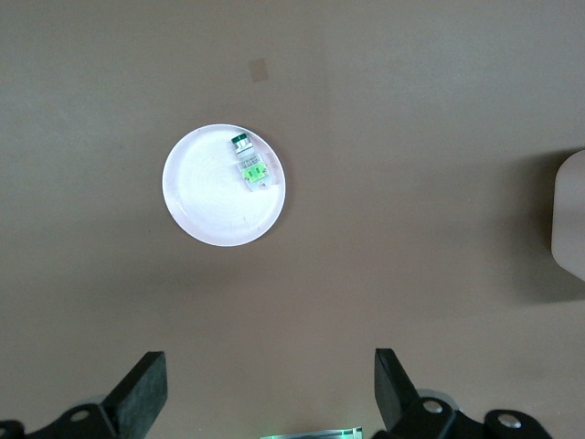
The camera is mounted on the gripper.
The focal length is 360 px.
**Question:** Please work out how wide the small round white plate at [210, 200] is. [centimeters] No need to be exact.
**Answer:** Around 18 centimeters, I'd say.

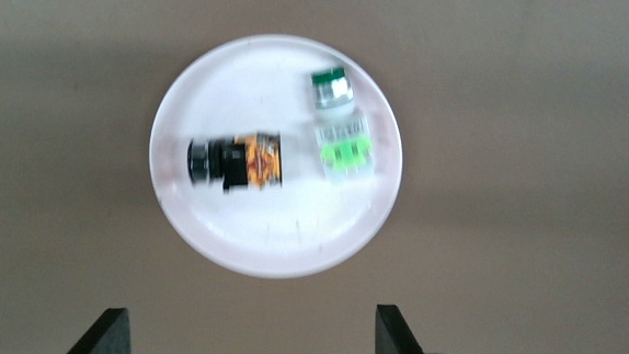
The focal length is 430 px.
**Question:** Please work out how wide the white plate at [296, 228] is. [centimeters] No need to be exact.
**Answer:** Around 18 centimeters, I'd say.

